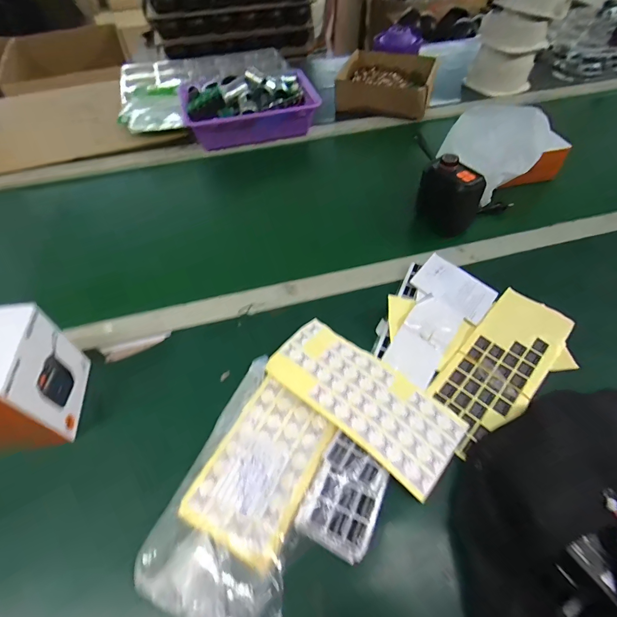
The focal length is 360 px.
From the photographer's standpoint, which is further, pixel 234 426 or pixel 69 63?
pixel 69 63

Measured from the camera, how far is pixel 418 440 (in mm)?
350

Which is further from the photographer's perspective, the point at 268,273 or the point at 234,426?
the point at 268,273

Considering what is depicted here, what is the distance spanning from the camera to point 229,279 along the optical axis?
119.5cm

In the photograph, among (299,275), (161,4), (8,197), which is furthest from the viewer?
(161,4)

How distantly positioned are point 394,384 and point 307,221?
28.61 inches

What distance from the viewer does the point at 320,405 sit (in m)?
0.370

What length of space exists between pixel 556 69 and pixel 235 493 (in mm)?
1204

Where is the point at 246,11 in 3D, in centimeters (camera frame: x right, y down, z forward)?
(-34.0, -164.0, 197.0)

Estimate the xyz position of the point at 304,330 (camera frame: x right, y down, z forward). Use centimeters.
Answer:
(-0.5, 2.7, 44.0)

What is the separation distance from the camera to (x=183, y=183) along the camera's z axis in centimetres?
79.9

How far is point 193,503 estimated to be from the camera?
1.083ft

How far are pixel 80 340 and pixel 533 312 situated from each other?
0.571m

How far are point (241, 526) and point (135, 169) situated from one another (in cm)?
70.3

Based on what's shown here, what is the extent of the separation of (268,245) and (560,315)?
2.776 feet

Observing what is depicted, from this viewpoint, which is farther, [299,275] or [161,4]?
[161,4]

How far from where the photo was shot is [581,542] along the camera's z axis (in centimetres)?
25.6

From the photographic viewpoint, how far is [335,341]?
16.94 inches

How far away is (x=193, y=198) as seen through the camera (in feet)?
2.740

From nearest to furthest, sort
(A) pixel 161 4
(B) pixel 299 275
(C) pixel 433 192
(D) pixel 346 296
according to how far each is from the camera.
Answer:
(D) pixel 346 296 → (C) pixel 433 192 → (B) pixel 299 275 → (A) pixel 161 4

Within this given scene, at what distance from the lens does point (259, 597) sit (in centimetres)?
27.9

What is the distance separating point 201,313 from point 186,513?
239mm

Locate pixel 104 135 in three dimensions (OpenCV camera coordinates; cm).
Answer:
(-42.9, -36.3, 75.1)
